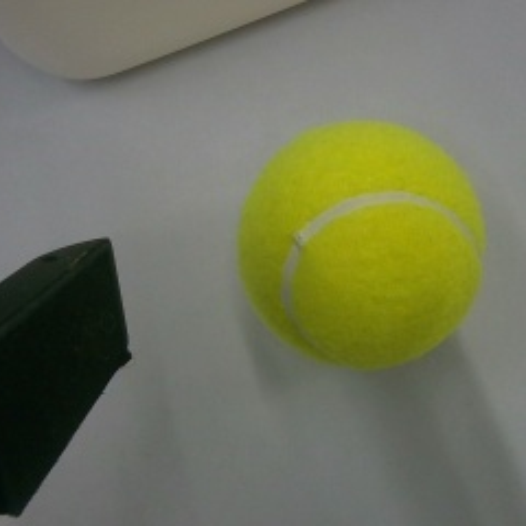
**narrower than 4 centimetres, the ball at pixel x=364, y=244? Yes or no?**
No.

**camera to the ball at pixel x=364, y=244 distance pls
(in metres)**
~0.103 metres.

